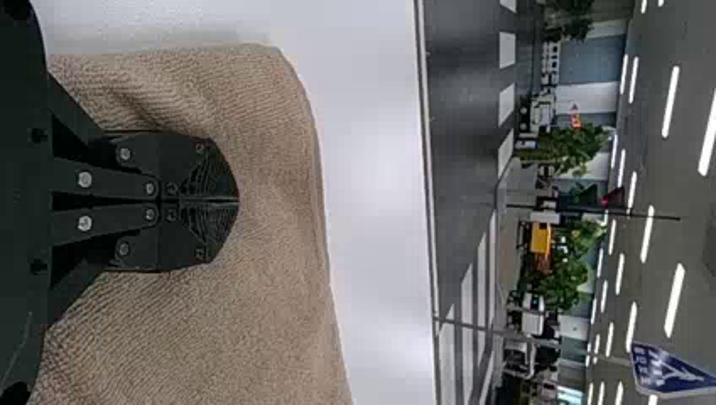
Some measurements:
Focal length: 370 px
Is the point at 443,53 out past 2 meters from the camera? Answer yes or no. yes
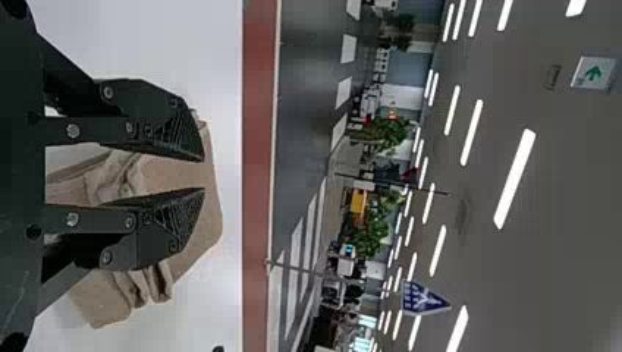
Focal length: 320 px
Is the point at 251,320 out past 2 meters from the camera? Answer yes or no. yes
